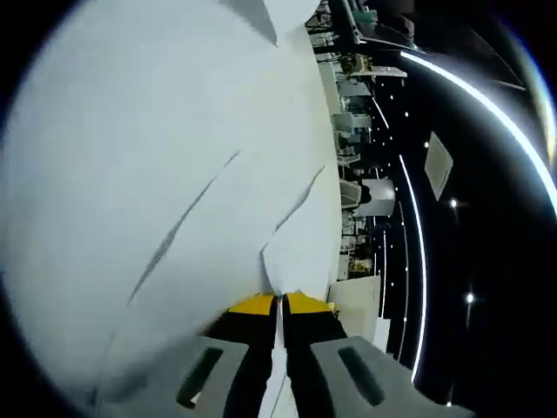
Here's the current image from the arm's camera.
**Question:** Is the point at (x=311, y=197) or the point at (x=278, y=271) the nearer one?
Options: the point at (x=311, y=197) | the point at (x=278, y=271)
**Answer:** the point at (x=278, y=271)

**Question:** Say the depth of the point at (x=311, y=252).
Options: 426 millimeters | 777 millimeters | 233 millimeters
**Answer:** 233 millimeters

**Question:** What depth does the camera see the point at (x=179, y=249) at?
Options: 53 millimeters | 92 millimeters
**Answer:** 53 millimeters

